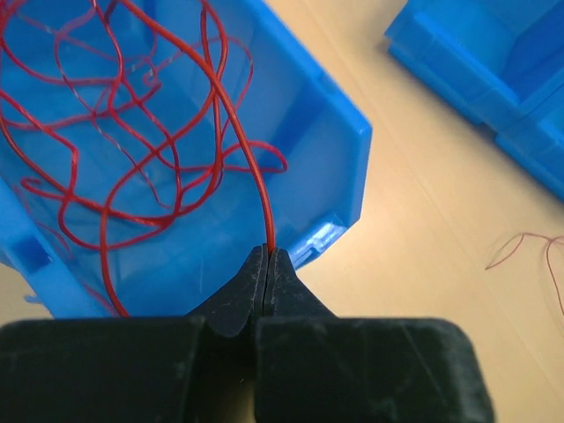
the spot at (x=445, y=173) to the spot at (x=448, y=228) dist (cm) = 5.8
estimated depth of the spot at (x=107, y=236) (cm) = 21.6
the spot at (x=14, y=55) depth (cm) = 21.8
